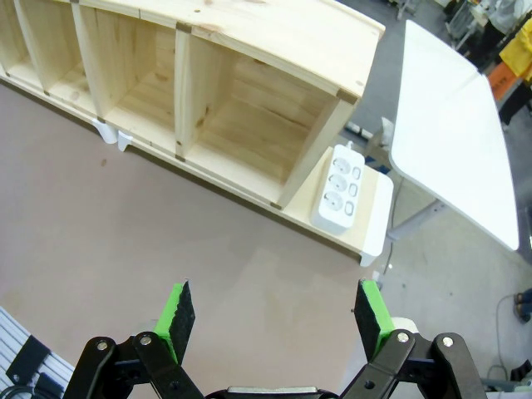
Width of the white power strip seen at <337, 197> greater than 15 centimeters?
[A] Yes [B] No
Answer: B
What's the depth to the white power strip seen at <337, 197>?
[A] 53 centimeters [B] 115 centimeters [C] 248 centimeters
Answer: A
